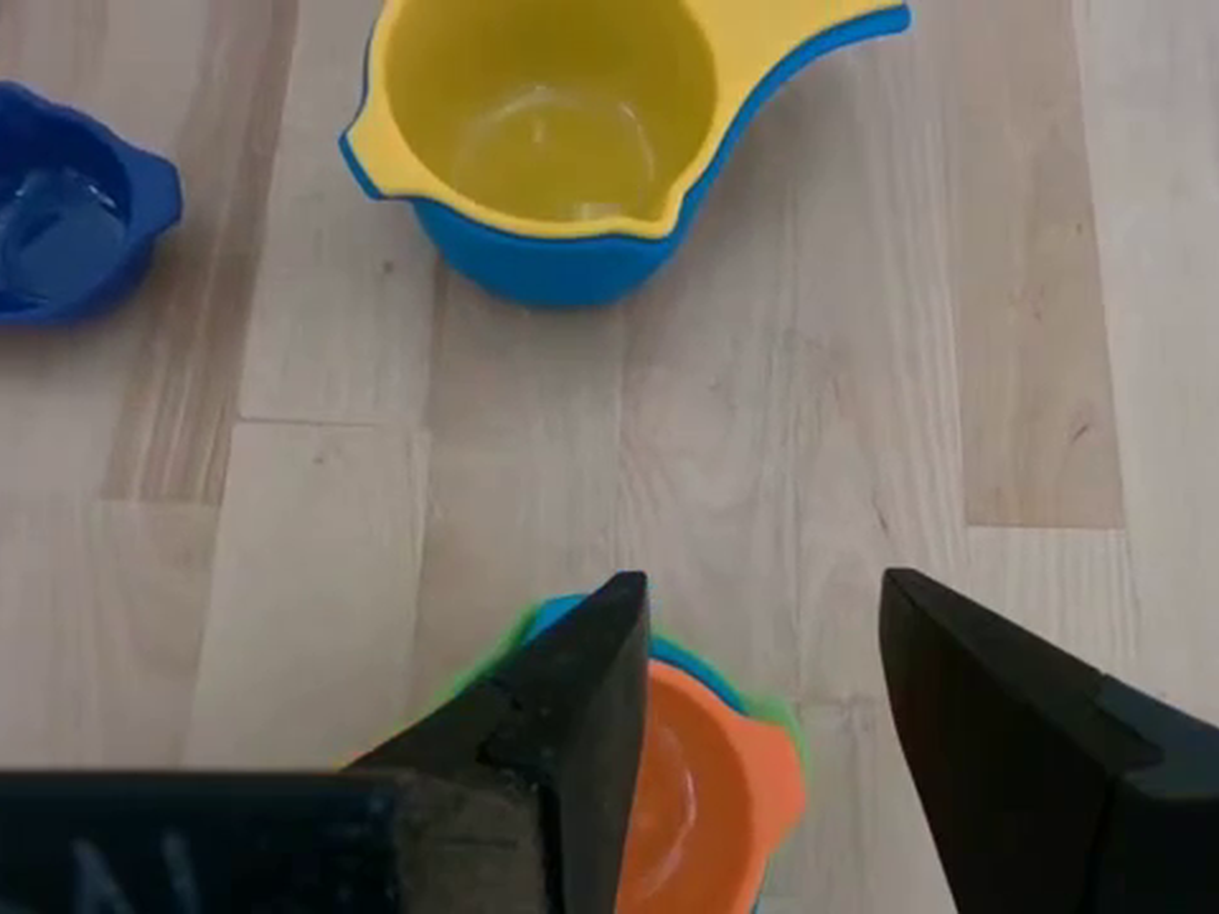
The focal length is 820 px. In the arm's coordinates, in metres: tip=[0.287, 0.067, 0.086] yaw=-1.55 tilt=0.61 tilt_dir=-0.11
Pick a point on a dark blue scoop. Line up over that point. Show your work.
Dark blue scoop: pixel (21, 204)
Where the gripper would land: (692, 635)
Gap right in the image ≈ -0.161 m
Gap up in the image ≈ 0.097 m
Image right, in the arm's axes = (cos(yaw), sin(yaw)) = (cos(-1.55), sin(-1.55)) = (0.021, -1.000)
Image up, in the arm's axes = (-sin(yaw), cos(yaw)) = (1.000, 0.021)
Move = gap right × image right + gap up × image up = -0.161 × (0.021, -1.000) + 0.097 × (1.000, 0.021) = (0.094, 0.163) m
Goal = tip + move = (0.287, 0.067) + (0.094, 0.163) = (0.381, 0.230) m
Distance to move = √(0.094² + 0.163²) = 0.188 m
Lined up to begin with (within 0.02 m)? 0.188 ≥ 0.02, so no
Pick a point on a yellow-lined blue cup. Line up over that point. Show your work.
Yellow-lined blue cup: pixel (557, 112)
Where the gripper would land: (692, 635)
Gap right in the image ≈ -0.037 m
Gap up in the image ≈ 0.135 m
Image right, in the arm's axes = (cos(yaw), sin(yaw)) = (cos(-1.55), sin(-1.55)) = (0.021, -1.000)
Image up, in the arm's axes = (-sin(yaw), cos(yaw)) = (1.000, 0.021)
Move = gap right × image right + gap up × image up = -0.037 × (0.021, -1.000) + 0.135 × (1.000, 0.021) = (0.134, 0.040) m
Goal = tip + move = (0.287, 0.067) + (0.134, 0.040) = (0.421, 0.107) m
Distance to move = √(0.134² + 0.040²) = 0.140 m
Lined up to begin with (within 0.02 m)? 0.140 ≥ 0.02, so no
